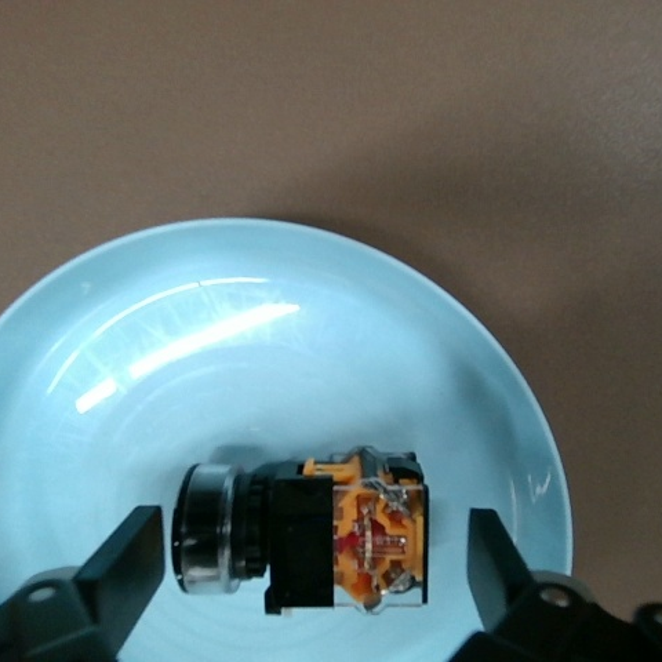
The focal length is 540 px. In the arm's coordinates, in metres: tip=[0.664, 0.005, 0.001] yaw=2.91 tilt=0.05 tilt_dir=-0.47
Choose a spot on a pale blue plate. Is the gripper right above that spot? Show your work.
Pale blue plate: at (250, 305)
Where the gripper would land: (315, 538)
Offset right in the picture ≈ -0.016 m
Offset up in the picture ≈ 0.072 m
Picture right, in the arm's axes = (cos(yaw), sin(yaw)) = (cos(2.91), sin(2.91)) = (-0.973, 0.230)
Picture up, in the arm's axes = (-sin(yaw), cos(yaw)) = (-0.230, -0.973)
Move = offset right × picture right + offset up × picture up = -0.016 × (-0.973, 0.230) + 0.072 × (-0.230, -0.973) = (-0.001, -0.074) m
Target = tip + move = (0.664, 0.005) + (-0.001, -0.074) = (0.663, -0.069) m
Distance to move = √((-0.001)² + (-0.074)²) = 0.074 m
Lined up (within 0.02 m)? 0.074 ≥ 0.02, so no
